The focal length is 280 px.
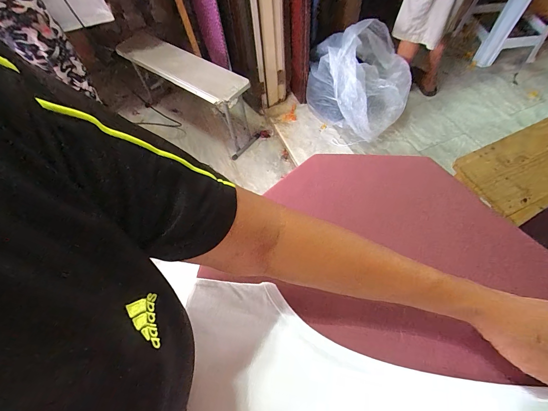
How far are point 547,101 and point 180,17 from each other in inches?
85.27

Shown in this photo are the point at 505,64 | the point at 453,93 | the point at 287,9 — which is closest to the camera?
the point at 287,9

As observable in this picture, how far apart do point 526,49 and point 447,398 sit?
98.15 inches

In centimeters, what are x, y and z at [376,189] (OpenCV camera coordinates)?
(15.7, -2.4, 42.5)

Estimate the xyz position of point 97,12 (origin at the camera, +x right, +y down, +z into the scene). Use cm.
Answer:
(-77.2, -84.4, 121.8)

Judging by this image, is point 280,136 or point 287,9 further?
point 280,136

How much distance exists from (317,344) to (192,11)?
1645 mm

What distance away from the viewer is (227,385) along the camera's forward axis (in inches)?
12.11

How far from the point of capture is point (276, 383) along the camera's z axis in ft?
1.003

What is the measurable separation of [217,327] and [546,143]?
1.043 metres

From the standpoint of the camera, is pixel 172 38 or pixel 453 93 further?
pixel 453 93

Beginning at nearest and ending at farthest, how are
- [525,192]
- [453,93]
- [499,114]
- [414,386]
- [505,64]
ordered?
1. [414,386]
2. [525,192]
3. [499,114]
4. [453,93]
5. [505,64]

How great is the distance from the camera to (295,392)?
0.300 metres

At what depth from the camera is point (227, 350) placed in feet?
1.075

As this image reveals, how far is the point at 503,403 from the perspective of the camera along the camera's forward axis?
26.8cm

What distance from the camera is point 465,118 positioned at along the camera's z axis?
5.087 ft

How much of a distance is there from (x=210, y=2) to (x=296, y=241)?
1529 mm

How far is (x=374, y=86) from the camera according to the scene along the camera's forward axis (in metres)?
1.332

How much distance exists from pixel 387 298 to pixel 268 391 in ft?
0.533

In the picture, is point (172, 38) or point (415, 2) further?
point (172, 38)

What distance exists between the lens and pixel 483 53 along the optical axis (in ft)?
5.958

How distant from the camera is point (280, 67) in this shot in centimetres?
155.6

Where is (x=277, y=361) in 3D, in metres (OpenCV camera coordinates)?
(0.004, 0.177, 0.316)
